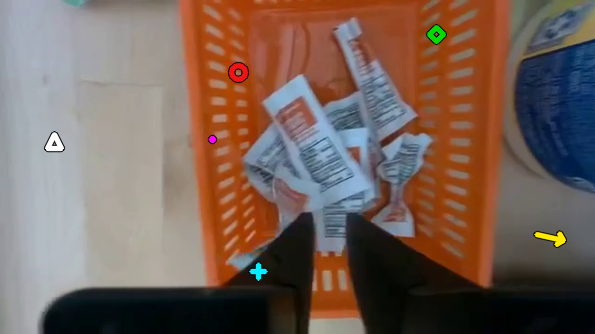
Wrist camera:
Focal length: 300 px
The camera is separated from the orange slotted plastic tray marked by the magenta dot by twelve centimetres.
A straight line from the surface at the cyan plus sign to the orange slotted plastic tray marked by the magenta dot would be seven centimetres long.
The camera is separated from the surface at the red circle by fourteen centimetres.
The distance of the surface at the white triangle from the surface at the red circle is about twelve centimetres.
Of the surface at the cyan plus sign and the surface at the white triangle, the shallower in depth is the surface at the cyan plus sign.
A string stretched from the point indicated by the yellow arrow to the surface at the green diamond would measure fourteen centimetres.
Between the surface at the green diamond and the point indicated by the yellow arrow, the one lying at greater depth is the point indicated by the yellow arrow.
